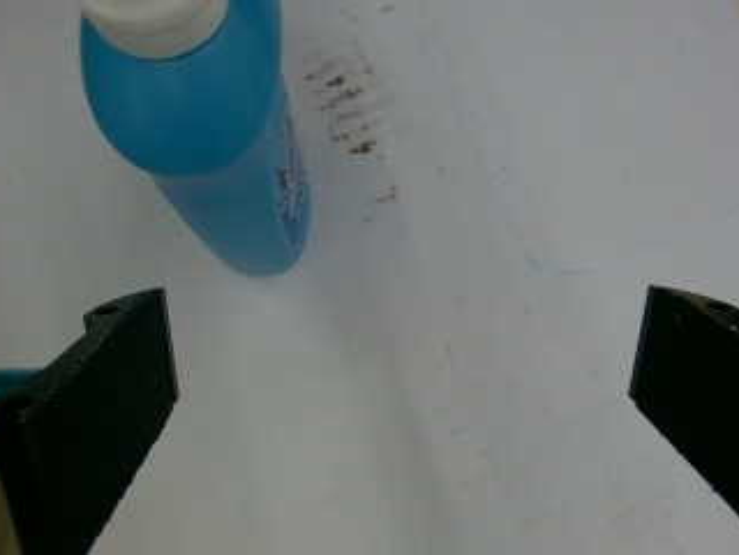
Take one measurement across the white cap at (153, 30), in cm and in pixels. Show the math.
True span ≈ 2.4 cm
Endpoints: (98, 30), (215, 30)
Span in pixels = 215 - 98 = 117 px
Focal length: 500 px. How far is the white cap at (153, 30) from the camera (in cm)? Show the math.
Distance from the camera = focal length · true span / span in pixels = 500 · 2.4 / 117 = 10.3 cm
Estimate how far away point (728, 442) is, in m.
0.076
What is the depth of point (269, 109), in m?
0.136
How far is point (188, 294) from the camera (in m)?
0.279
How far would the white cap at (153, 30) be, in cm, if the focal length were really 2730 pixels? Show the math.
Distance from the camera = focal length · true span / span in pixels = 2730 · 2.4 / 117 = 56.0 cm
